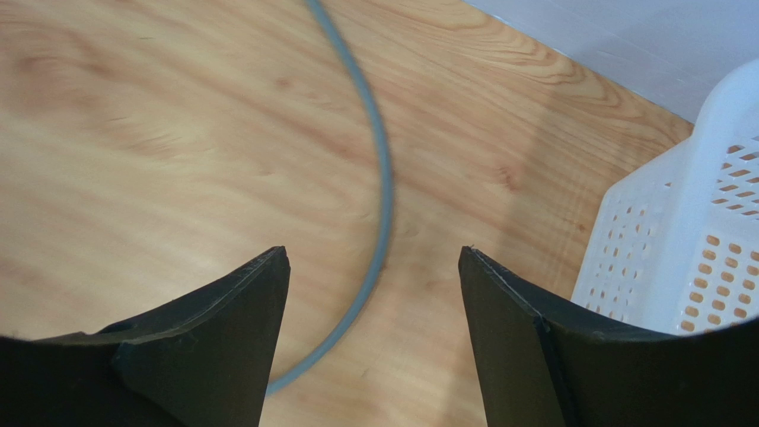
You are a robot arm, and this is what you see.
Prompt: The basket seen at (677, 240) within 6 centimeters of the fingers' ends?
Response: no

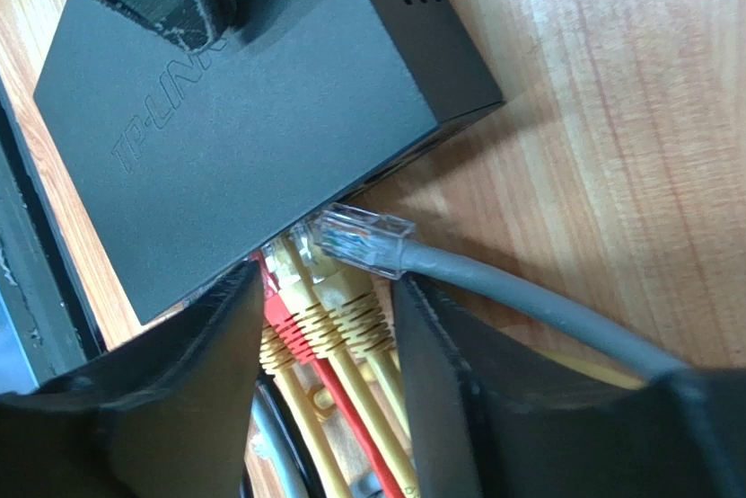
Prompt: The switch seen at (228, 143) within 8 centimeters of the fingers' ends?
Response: yes

